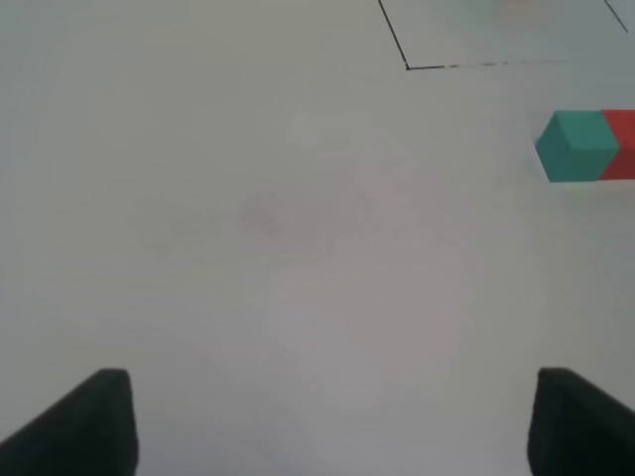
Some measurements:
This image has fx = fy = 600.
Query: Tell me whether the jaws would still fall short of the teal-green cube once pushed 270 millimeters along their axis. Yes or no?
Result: Yes
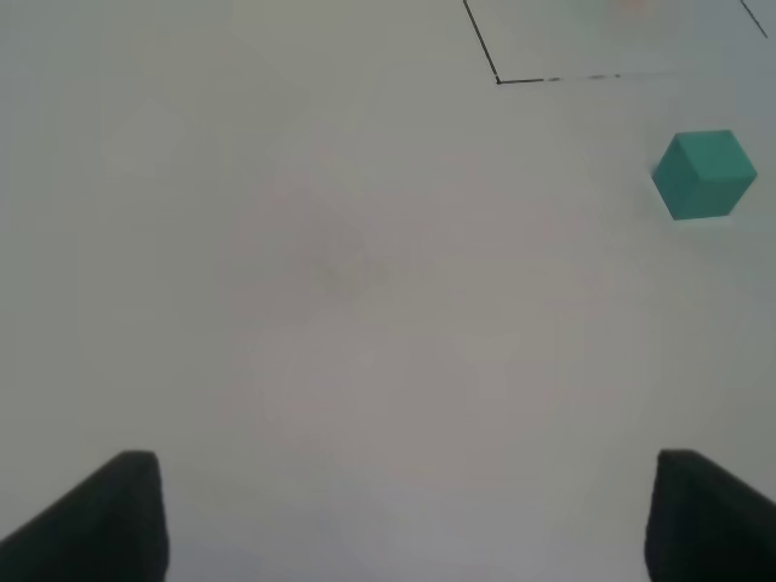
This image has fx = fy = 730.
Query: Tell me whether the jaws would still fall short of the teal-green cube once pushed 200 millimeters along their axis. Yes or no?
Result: Yes
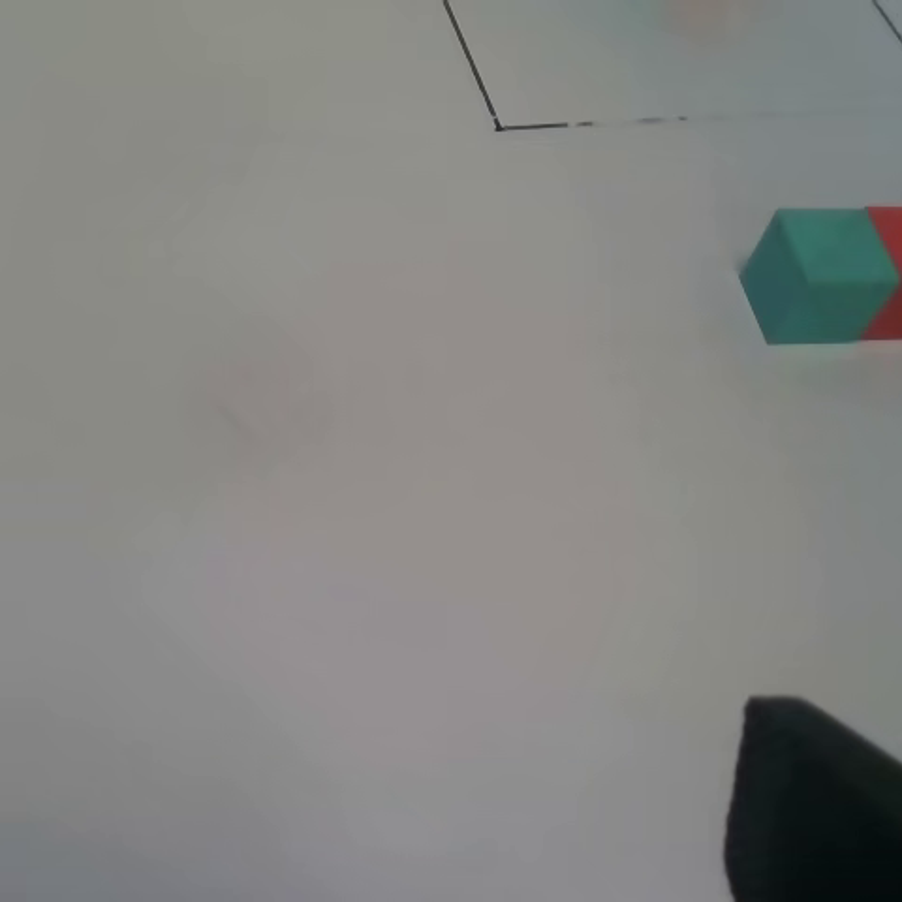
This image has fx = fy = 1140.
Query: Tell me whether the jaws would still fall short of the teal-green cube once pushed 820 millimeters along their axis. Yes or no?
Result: No
